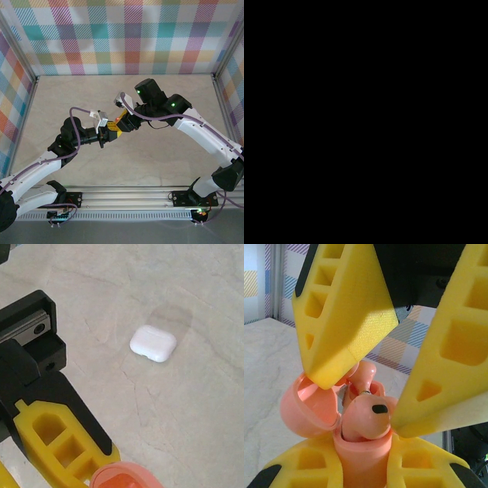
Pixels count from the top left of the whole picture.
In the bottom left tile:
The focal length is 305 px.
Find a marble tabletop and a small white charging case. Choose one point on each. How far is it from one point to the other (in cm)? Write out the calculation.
Marble tabletop: at (241, 332), depth ≈ 41.3 cm
Small white charging case: at (152, 342), depth ≈ 41.6 cm
Gap across the image ≈ 12.2 cm
Depth gap = 41.6 - 41.3 = 0.3 cm
Straight-line distance = √(gap across the image² + depth gap²) = √(12.2² + 0.3²) = 12.2 cm
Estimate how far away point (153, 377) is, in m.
0.42
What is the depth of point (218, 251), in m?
0.47
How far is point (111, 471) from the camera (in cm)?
9.6
